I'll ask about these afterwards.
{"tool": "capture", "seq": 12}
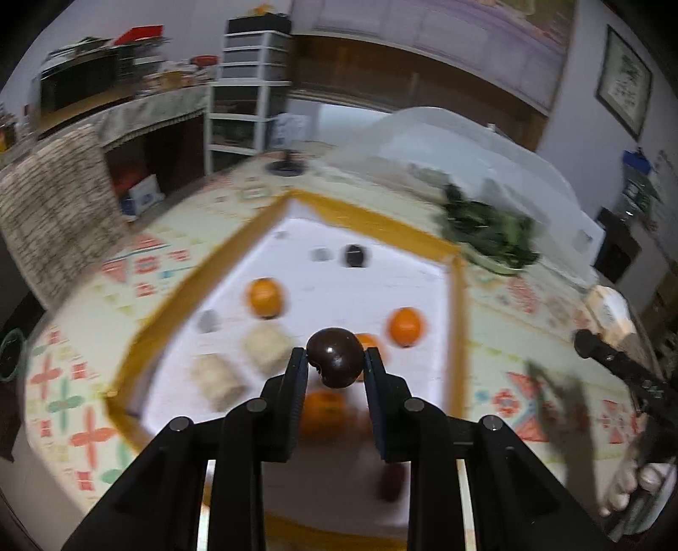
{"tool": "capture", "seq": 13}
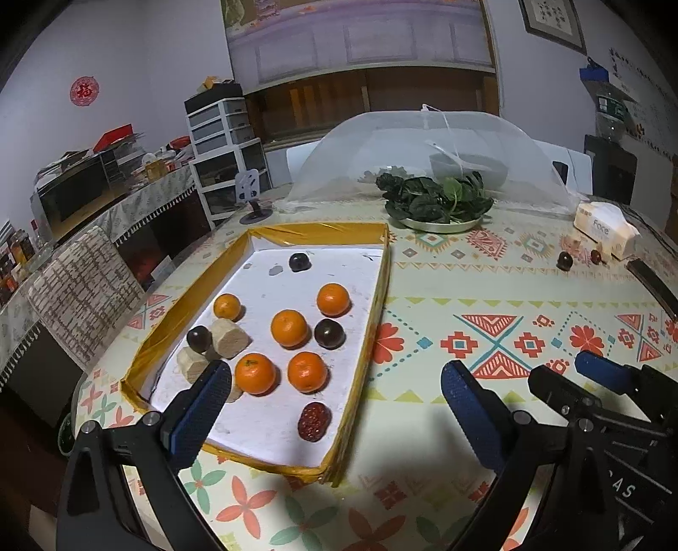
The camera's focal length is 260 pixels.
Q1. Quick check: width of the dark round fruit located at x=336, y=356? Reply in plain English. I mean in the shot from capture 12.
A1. The dark round fruit located at x=336, y=356 is approximately 1.0 inches in width.

